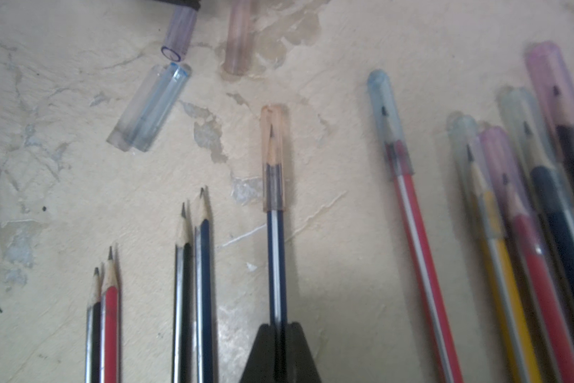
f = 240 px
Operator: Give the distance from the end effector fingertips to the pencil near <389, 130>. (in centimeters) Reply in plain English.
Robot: 9.5 cm.
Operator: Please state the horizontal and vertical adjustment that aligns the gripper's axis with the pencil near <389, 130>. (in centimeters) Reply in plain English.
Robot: Shift 4.7 cm to the right and 6.8 cm up.
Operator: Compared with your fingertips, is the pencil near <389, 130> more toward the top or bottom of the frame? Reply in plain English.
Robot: The pencil near <389, 130> is nearer the top of the frame than the fingertips.
